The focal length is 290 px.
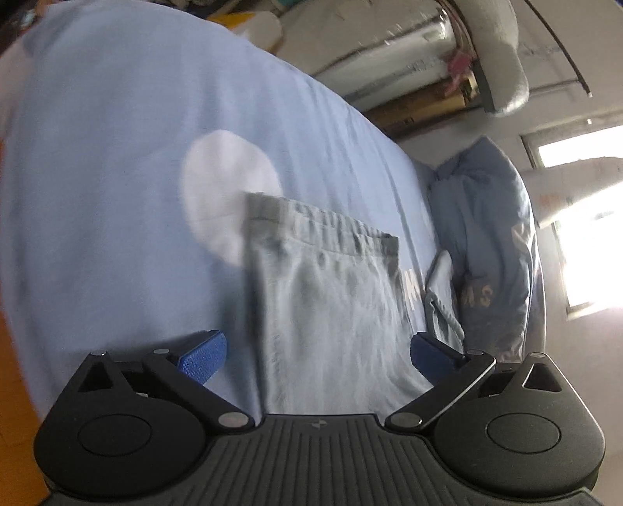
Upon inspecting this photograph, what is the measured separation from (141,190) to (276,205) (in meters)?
0.088

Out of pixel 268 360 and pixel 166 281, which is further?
pixel 268 360

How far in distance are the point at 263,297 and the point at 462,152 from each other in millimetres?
993

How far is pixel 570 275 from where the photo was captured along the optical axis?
102.0 cm

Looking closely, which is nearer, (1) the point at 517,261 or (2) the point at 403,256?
(2) the point at 403,256

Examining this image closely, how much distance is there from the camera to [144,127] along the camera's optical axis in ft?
0.390

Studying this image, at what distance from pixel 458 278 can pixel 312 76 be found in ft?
2.186

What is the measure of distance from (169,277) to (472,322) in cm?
76.1

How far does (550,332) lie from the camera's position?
3.405 feet

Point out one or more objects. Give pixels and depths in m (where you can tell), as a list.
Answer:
- blue bed sheet (136, 136): 0.115 m
- grey-blue trouser leg (327, 311): 0.210 m
- ribbed cuff (322, 222)
- bunched blue quilt (490, 241): 0.702 m

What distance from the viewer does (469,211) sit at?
0.735 m

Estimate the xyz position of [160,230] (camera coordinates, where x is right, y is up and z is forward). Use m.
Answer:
(-0.074, 0.017, 0.120)

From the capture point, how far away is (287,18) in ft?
2.204

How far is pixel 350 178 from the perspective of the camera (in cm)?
32.3

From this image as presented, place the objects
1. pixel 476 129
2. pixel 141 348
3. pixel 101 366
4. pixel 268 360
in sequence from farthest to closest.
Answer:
pixel 476 129 > pixel 268 360 > pixel 141 348 > pixel 101 366

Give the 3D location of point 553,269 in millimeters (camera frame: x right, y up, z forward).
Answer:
(1064, -9, 1023)

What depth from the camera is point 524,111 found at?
0.968 metres

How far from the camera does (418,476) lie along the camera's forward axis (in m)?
0.043
